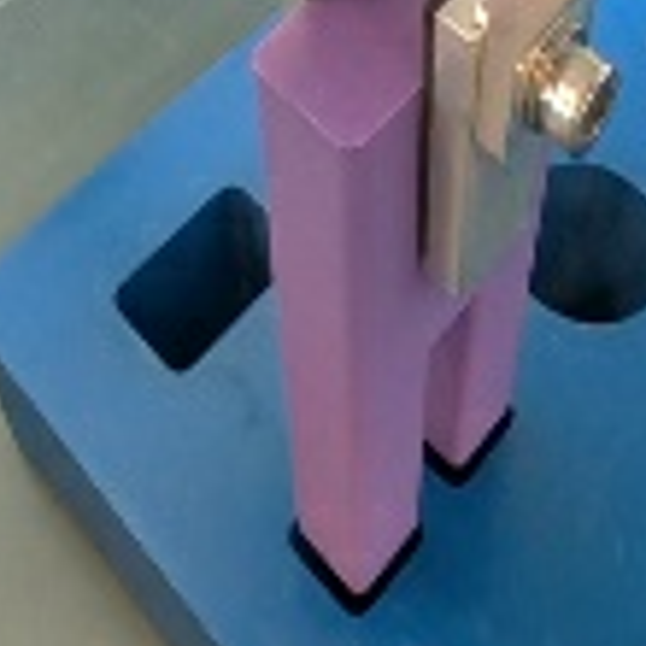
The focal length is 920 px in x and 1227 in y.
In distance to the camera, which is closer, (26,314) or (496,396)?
(496,396)

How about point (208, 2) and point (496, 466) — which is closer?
point (496, 466)

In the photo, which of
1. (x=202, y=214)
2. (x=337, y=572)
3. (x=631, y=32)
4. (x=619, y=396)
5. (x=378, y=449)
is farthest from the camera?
(x=631, y=32)

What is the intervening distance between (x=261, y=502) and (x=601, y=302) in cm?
12.5

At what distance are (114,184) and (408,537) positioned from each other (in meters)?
0.110

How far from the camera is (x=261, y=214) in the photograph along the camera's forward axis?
249 millimetres

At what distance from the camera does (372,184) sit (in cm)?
12.5

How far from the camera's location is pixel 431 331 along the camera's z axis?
16.1cm

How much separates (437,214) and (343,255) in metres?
0.015

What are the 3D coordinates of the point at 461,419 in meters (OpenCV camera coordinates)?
(0.030, 0.016, 0.197)

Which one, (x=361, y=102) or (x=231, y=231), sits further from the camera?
(x=231, y=231)

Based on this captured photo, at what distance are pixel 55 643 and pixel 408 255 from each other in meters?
0.150

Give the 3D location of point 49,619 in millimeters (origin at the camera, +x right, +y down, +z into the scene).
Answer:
(-73, 60, 247)

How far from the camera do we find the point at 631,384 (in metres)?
0.215

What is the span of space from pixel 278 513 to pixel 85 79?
0.633 ft

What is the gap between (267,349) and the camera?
224 mm

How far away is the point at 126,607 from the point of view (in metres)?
0.247

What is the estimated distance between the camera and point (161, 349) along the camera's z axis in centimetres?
25.6

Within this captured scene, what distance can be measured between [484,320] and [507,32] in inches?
2.97

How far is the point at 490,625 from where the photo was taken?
0.188 metres

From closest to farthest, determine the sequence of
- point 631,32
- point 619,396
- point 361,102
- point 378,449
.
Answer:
1. point 361,102
2. point 378,449
3. point 619,396
4. point 631,32

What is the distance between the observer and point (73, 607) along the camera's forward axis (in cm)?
24.8

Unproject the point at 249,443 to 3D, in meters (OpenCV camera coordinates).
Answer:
(-0.017, 0.021, 0.212)
